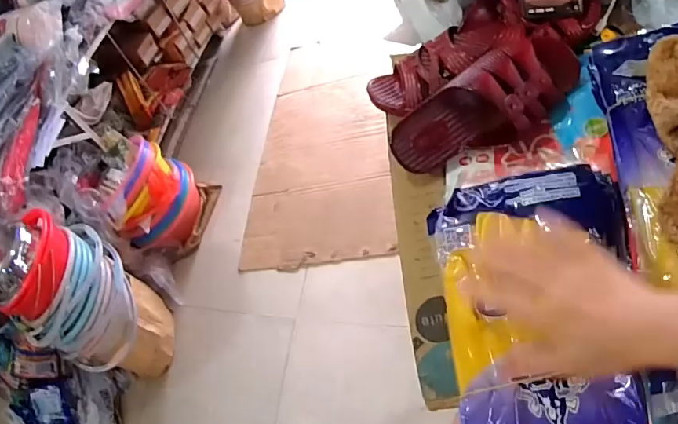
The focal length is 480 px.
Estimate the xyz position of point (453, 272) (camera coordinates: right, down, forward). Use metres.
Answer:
(0.095, 0.051, 0.392)

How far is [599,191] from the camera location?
39.0 centimetres

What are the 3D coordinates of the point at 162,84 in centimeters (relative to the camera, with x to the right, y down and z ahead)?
(-82.5, -55.2, 203.9)

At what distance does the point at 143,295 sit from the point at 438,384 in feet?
4.369

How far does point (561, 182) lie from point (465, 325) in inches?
5.94

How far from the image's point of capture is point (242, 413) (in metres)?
1.286

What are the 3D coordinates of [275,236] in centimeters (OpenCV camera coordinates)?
(-21.7, 8.3, 163.2)

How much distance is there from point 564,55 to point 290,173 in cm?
128.8

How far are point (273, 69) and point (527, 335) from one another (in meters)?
1.980

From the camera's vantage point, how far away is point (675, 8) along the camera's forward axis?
1.472ft

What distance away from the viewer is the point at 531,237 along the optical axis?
35.7 cm

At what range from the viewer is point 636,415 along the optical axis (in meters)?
0.291

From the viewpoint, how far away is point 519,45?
0.467 m

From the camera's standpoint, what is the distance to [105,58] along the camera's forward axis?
1956 mm

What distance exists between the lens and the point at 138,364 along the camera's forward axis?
146.0 cm

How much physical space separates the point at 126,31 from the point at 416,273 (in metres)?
2.087

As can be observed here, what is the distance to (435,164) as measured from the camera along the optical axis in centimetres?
51.6

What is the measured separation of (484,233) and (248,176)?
1.514 metres
